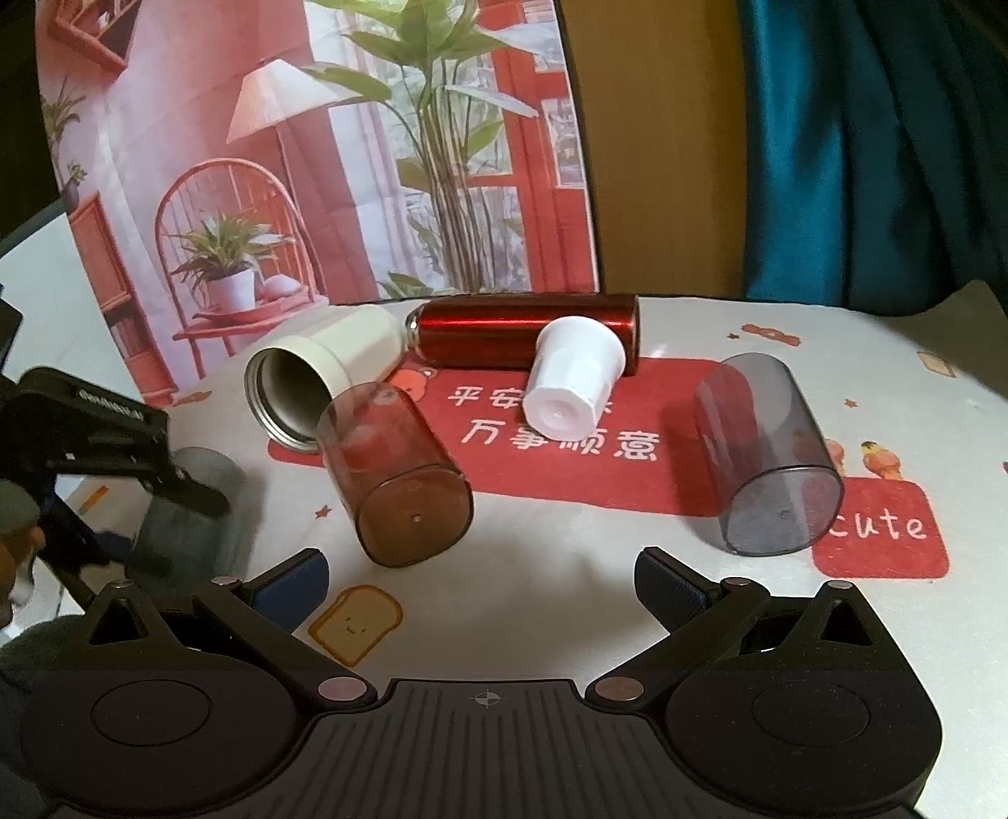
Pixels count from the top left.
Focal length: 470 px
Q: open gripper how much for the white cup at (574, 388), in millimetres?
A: 53 millimetres.
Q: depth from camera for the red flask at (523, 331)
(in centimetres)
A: 35.6 centimetres.
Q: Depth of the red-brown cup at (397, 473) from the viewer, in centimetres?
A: 20.9 centimetres.
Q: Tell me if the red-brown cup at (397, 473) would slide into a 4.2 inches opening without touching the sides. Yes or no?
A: Yes.
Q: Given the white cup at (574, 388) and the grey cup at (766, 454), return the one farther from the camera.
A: The white cup.
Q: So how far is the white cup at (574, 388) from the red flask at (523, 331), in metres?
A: 0.099 metres.
